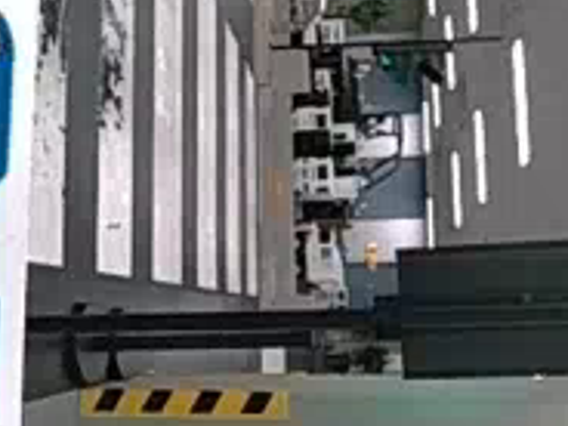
> Work out which of pixel 50,267 and pixel 418,220 is closer to the camera.
pixel 50,267
> what's the real distance pixel 418,220 to pixel 211,251
I need it in metres. Leave out the unit.
4.89
> What depth would a depth sensor at the camera report for pixel 50,338 (metres)? Leave out the unit.
2.29
> Is pixel 427,97 in front of pixel 165,103, as seen from the camera? (Y/N)
N
> How much distance separates the camera from pixel 152,267 (metres)? Leave out the unit.
3.45
> Looking at this photo, what's the depth of pixel 211,251 (metres)? Leave out the unit.
4.71
> Any idea how far pixel 427,97 is from pixel 50,267 (metres)? Leave out the unit.
7.27
